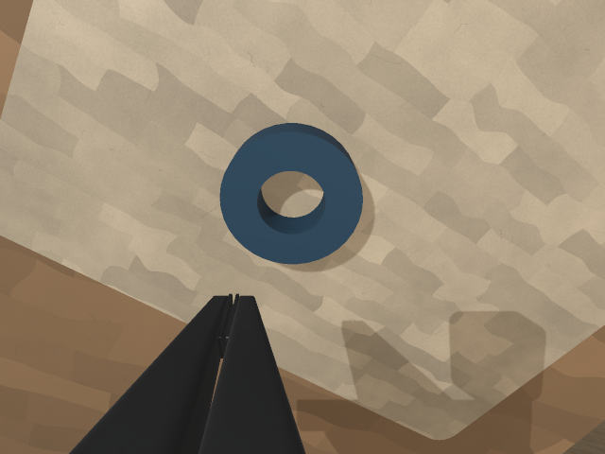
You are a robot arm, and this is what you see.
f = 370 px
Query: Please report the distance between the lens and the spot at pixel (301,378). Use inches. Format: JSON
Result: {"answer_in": 9.9}
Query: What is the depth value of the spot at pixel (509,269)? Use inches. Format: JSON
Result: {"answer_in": 8.2}
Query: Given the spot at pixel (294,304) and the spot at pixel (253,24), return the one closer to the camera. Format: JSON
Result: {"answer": "spot at pixel (253,24)"}
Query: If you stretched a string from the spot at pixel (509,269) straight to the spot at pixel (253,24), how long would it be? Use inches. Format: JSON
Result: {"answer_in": 7.3}
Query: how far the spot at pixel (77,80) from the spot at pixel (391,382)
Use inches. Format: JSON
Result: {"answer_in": 9.9}
